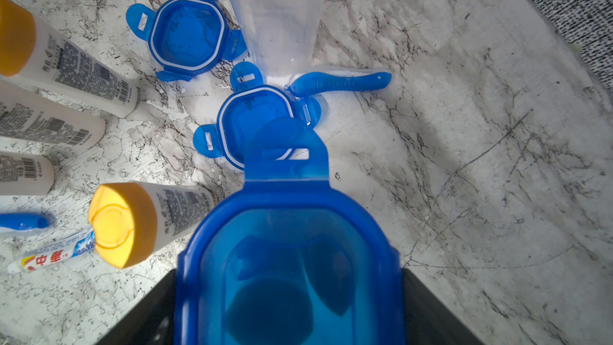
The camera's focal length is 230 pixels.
The lateral correction needed for the blue clip lid at x=187, y=33 is to the left.
The remaining forward travel before the fingers are even with the blue clip lid at x=187, y=33 is 0.22 m.
For the fingertips to be even with the white bottle at x=18, y=46, the arm must advance 0.09 m.
The lateral and vertical move bringing the gripper in line with the white bottle at x=18, y=46 is 0.17 m to the left and 0.08 m up.
